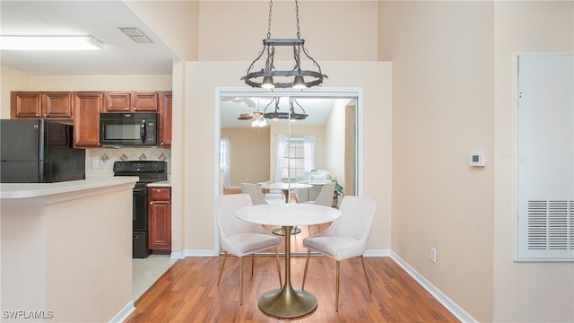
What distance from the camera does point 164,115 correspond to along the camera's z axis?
3.64 metres

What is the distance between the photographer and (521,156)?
172 cm

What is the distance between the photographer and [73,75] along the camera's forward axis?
13.2ft

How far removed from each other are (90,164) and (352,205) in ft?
12.9

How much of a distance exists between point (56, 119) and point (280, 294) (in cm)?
399

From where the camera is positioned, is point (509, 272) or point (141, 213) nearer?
point (509, 272)

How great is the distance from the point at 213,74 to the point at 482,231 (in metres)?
3.26

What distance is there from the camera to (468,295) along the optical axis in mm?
1974

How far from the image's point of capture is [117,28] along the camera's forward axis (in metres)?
2.49

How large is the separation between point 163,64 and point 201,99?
71 centimetres

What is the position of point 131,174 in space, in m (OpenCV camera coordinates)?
(-2.25, 0.19, 3.80)

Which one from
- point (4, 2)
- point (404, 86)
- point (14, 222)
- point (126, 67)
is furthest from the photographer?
point (126, 67)

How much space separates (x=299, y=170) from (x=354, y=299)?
1.69 meters

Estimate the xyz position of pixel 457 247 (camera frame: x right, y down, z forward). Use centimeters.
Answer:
(137, 68, 210)

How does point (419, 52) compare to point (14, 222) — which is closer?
point (14, 222)

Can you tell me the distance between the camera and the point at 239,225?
2787 millimetres

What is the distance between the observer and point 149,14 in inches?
97.3

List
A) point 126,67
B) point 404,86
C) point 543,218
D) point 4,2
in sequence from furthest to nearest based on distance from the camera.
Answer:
point 126,67, point 404,86, point 4,2, point 543,218

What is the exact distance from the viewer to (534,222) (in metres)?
1.73

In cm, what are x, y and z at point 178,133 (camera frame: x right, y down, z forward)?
(-137, -36, 331)

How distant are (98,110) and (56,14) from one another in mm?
1632

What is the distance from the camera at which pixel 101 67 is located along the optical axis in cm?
366

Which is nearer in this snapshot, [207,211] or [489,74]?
[489,74]
